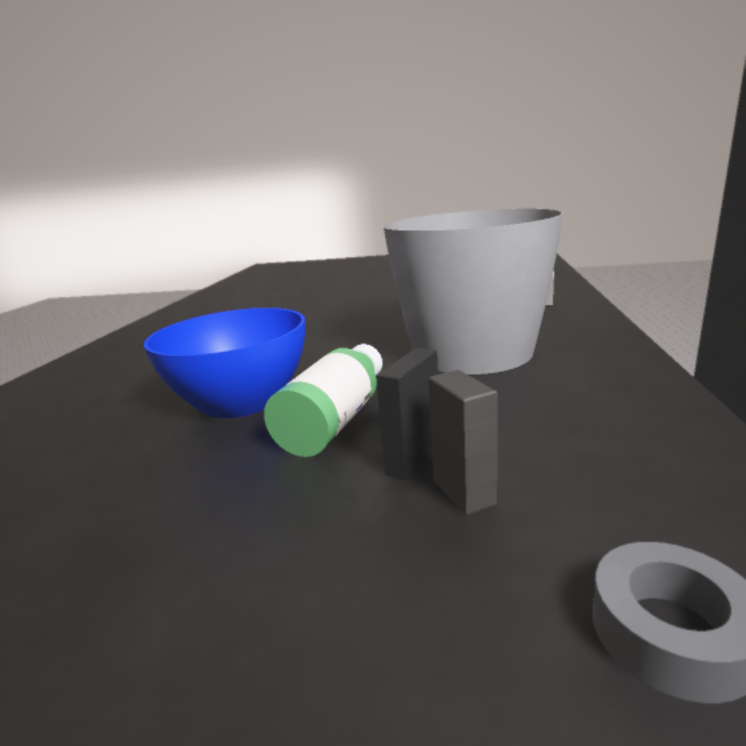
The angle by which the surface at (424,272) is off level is 82 degrees.
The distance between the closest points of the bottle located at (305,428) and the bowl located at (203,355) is 0.7 in.
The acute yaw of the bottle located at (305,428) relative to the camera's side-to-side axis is 67 degrees.
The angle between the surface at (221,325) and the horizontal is 79 degrees.
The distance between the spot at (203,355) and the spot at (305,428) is 3.6 in.
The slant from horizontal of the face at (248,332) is 72 degrees.
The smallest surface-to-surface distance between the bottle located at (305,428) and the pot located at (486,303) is 2.0 in.
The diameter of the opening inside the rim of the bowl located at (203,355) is 4.8 in.
